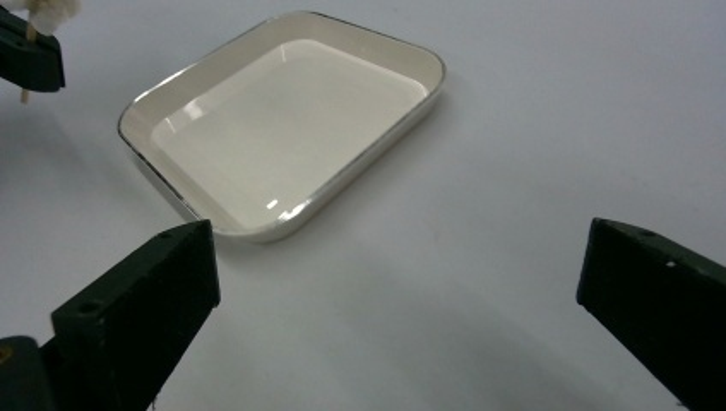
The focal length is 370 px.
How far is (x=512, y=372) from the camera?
120mm

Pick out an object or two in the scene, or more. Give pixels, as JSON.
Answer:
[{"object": "tray", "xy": [196, 209]}]

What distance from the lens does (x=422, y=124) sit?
0.655ft

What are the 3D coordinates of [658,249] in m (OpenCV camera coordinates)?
(0.055, 0.008, 0.068)

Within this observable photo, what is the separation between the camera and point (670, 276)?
6.6 centimetres

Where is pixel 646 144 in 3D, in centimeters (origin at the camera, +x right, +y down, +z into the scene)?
(13.0, -2.8, 16.9)

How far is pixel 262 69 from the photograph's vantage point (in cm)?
25.5

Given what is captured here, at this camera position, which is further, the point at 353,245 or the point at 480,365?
the point at 353,245

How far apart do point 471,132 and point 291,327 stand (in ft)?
0.418

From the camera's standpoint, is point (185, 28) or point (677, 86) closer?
point (677, 86)

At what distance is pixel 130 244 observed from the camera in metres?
0.179

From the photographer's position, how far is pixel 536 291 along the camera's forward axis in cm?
13.5

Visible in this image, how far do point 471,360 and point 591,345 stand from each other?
0.039m

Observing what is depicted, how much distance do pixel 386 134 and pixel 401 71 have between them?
7.2cm

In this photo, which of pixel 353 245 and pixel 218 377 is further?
pixel 353 245

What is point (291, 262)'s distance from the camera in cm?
15.9

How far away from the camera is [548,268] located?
14.0 cm
